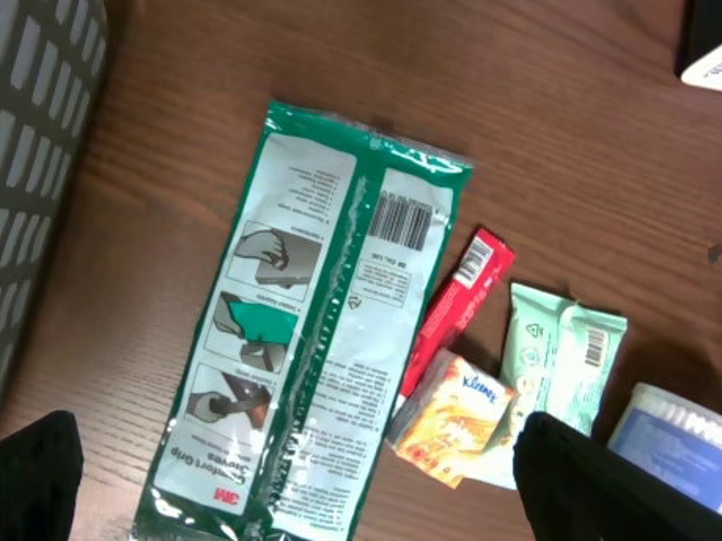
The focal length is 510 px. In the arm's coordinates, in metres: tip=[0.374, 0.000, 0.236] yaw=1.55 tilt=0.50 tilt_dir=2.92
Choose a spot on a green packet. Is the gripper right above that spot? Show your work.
Green packet: at (263, 464)
Spot straight below the gripper: (255, 324)
Error right in the image ≈ 0.005 m
Error up in the image ≈ -0.088 m
Image right, in the arm's axes = (cos(yaw), sin(yaw)) = (cos(1.55), sin(1.55)) = (0.021, 1.000)
Image up, in the arm's axes = (-sin(yaw), cos(yaw)) = (-1.000, 0.021)
Move = error right × image right + error up × image up = 0.005 × (0.021, 1.000) + (-0.088) × (-1.000, 0.021) = (0.088, 0.003) m
Goal = tip + move = (0.374, 0.000) + (0.088, 0.003) = (0.462, 0.003) m
Length of the move = √(0.088² + 0.003²) = 0.088 m
Lined up (within 0.02 m)? 0.088 ≥ 0.02, so no
